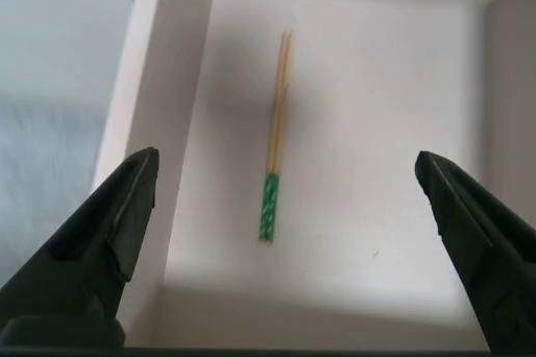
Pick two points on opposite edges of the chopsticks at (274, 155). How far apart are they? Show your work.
Physical span ≈ 23.8 cm
Edges: (265, 241), (289, 31)
Apparent span = sqrt((289 - 265)^2 + (241 - 31)^2) = 211 px
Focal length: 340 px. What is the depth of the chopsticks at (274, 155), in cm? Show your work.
Depth = focal length * physical span / apparent span = 340 * 23.8 / 211 = 38.4 cm
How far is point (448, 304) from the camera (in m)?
0.34
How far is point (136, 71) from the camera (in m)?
0.25
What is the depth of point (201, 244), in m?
0.36
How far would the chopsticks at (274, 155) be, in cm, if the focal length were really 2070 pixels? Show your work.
Depth = focal length * physical span / apparent span = 2070 * 23.8 / 211 = 233.5 cm
